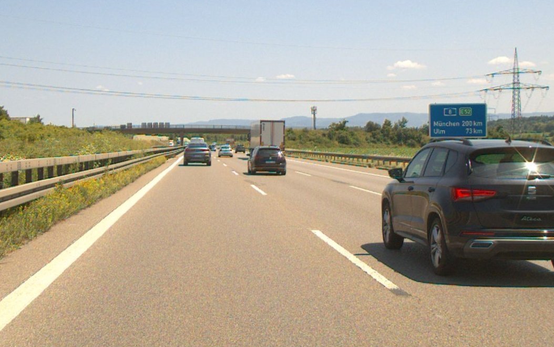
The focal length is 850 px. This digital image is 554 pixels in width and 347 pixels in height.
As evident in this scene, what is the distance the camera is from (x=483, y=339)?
6827 millimetres

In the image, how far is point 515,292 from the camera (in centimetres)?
914

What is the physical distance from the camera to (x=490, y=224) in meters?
8.72

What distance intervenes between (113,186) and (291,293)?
1761 centimetres

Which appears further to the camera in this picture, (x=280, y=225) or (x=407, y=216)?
(x=280, y=225)

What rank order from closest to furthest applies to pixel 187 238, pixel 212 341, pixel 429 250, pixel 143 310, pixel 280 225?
pixel 212 341
pixel 143 310
pixel 429 250
pixel 187 238
pixel 280 225

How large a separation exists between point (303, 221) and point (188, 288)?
318 inches

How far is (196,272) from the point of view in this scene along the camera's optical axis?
10091 millimetres

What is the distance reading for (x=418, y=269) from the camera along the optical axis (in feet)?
35.7

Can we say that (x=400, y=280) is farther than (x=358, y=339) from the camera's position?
Yes

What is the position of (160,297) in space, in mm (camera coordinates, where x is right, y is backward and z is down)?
(-1154, -8346, 1159)

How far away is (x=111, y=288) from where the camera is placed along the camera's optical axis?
29.0ft

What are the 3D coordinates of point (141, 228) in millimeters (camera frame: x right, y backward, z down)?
(-2427, -15047, 936)

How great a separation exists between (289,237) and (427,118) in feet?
132

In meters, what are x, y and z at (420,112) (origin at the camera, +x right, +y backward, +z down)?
(8.88, -53.40, -3.63)

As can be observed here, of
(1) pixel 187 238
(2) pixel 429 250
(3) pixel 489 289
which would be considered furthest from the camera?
(1) pixel 187 238

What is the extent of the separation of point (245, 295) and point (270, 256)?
3.03 metres

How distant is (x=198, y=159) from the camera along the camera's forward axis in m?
58.8

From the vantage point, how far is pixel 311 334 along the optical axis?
6943mm

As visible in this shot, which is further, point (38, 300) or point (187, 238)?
point (187, 238)

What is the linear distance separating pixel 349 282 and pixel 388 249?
323 cm

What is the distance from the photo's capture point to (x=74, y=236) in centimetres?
1372

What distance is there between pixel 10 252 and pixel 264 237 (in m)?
4.31
